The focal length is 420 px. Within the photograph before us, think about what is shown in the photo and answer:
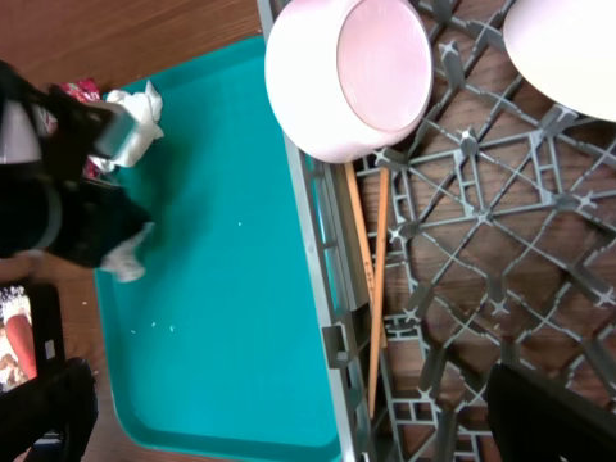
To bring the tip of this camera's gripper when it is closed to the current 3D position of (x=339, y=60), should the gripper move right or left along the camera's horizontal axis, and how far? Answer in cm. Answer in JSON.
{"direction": "right", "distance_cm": 2.2}

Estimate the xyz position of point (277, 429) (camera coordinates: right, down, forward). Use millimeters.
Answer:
(-31, 199, 418)

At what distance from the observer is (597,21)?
0.208 meters

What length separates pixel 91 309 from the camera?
51.9cm

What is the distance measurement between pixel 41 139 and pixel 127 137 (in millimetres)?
69

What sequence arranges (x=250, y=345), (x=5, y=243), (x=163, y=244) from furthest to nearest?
(x=163, y=244)
(x=250, y=345)
(x=5, y=243)

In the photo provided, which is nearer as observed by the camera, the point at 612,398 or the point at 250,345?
the point at 612,398

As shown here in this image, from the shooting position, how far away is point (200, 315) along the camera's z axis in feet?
1.464

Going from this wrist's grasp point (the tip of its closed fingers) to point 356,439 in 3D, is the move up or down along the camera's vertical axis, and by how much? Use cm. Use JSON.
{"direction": "down", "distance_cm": 10.2}

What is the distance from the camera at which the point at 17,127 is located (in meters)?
0.254

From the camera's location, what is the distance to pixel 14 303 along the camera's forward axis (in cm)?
57.2

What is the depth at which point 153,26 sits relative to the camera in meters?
0.452

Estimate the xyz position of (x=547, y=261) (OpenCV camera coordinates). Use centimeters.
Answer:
(17.6, 2.2, 31.3)

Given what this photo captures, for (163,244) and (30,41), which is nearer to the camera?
(163,244)

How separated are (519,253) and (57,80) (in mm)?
563

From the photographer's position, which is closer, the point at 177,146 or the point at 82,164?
the point at 82,164

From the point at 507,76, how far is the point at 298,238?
0.707ft

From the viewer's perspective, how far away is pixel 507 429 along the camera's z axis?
8.9 cm

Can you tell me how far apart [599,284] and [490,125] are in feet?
0.443

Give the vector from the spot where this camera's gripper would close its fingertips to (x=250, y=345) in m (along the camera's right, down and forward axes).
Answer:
(-0.054, 0.083, 0.328)

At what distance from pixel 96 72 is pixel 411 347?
0.468 metres

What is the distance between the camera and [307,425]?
0.404 metres

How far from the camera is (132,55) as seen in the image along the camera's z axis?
18.34 inches

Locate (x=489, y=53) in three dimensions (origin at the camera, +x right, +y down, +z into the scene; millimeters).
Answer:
(138, -136, 321)

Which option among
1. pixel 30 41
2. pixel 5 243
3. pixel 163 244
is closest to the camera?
pixel 5 243

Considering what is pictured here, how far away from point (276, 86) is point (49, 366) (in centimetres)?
49.8

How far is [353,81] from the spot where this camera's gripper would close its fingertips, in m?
0.195
